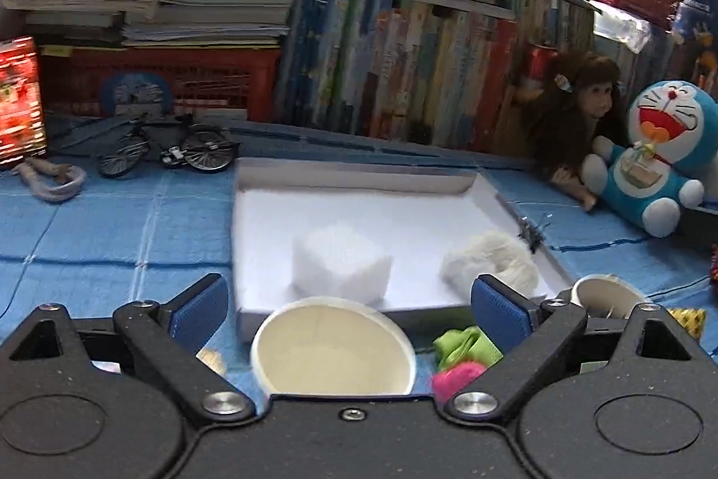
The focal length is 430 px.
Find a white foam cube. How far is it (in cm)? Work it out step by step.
Location: (341, 265)
Edge pixels: (293, 256), (390, 272)
Apparent size = √((390 − 293)² + (272 − 256)²) = 98 px
Real size ≈ 7.6 cm
Depth = focal length × real size ÷ apparent size = 430 × 7.6 ÷ 98 = 33.3 cm
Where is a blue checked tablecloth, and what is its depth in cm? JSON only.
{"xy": [70, 250], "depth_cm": 31.1}
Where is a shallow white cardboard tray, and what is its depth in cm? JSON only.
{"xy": [356, 176], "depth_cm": 49.1}
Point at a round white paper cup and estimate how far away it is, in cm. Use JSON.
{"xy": [333, 353], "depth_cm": 21.3}
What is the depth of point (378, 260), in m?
0.319
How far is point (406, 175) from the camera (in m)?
0.507
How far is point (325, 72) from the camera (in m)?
0.577
